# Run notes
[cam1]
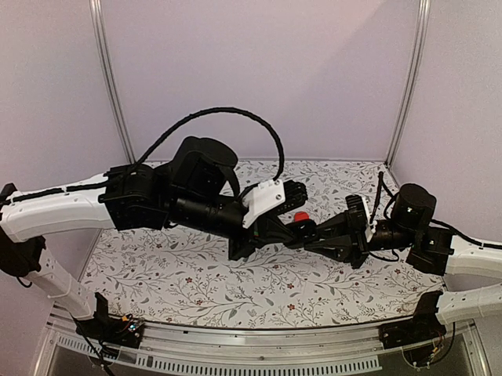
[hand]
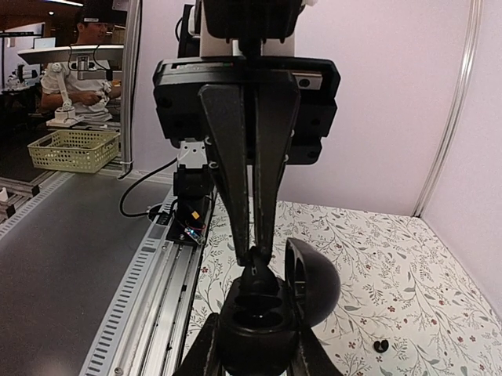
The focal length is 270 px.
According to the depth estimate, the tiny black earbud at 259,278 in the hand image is 9.6 cm from the camera.
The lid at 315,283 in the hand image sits 9.3 cm from the camera.
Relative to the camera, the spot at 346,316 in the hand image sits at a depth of 42.3 cm.
